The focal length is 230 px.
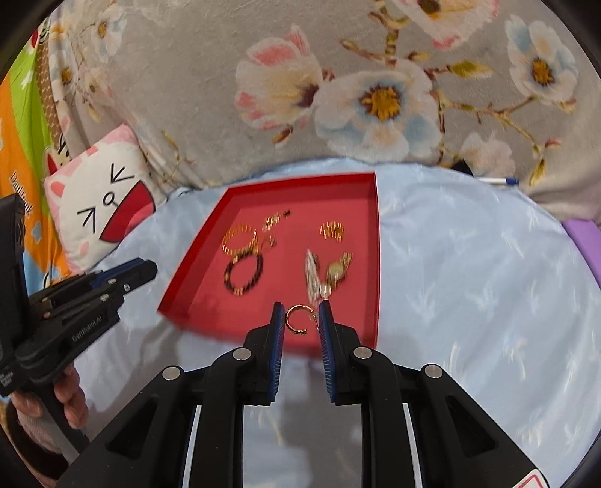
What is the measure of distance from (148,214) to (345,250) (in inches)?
20.38

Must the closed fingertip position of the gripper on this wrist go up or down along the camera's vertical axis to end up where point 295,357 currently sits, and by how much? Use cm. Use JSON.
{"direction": "down", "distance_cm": 6.9}

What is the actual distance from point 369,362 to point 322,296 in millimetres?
179

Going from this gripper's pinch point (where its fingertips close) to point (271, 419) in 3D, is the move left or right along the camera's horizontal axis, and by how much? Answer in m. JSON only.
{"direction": "left", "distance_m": 0.029}

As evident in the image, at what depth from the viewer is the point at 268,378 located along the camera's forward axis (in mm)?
68

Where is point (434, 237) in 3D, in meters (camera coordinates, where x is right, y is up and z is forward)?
(0.176, 0.020, 0.274)

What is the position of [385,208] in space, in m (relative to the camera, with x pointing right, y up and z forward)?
(0.124, 0.065, 0.323)

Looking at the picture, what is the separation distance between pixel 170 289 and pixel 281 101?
1.150ft

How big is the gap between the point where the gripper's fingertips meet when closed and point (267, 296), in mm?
150

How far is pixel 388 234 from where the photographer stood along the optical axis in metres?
0.300

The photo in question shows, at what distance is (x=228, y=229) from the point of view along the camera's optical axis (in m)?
0.373

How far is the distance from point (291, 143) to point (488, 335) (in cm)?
44.9

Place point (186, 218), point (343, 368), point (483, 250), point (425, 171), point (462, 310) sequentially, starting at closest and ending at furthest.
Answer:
point (343, 368) → point (462, 310) → point (483, 250) → point (425, 171) → point (186, 218)

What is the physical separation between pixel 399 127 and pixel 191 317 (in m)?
0.441

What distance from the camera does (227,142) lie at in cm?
44.7

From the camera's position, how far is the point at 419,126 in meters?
0.318

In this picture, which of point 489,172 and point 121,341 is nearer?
point 121,341

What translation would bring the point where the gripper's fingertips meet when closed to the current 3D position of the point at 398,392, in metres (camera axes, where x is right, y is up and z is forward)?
(0.027, -0.004, -0.076)

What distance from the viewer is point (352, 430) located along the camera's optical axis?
152 mm

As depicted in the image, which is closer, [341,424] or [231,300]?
[341,424]

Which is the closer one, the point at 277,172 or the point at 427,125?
the point at 427,125

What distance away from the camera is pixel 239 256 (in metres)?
0.325

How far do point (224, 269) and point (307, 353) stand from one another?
0.181 metres

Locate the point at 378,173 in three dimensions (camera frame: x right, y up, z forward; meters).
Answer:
(0.134, 0.139, 0.380)

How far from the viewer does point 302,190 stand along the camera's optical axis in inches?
13.86

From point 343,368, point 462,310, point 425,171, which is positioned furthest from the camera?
point 425,171

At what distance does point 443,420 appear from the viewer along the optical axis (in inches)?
1.62
